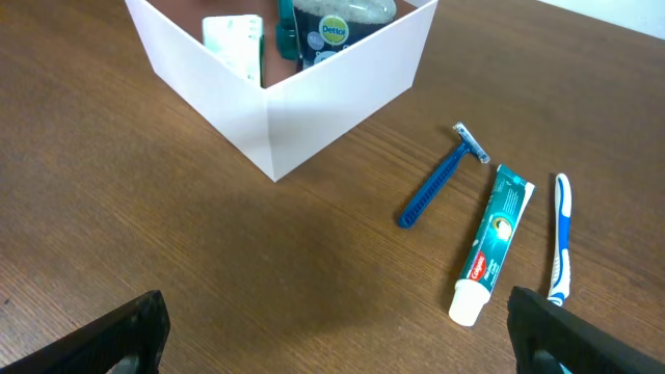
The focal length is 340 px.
The lateral move that lines the hand up with the razor at [470, 147] is 12.6 cm right.
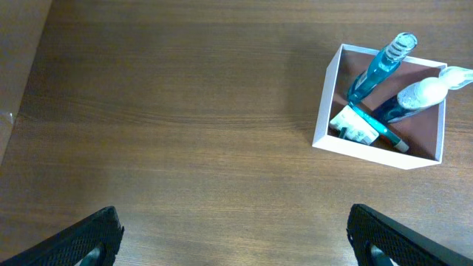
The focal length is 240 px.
The lateral move that lines the hand up with the white plastic bottle at [424, 93] is 30.6 cm right.
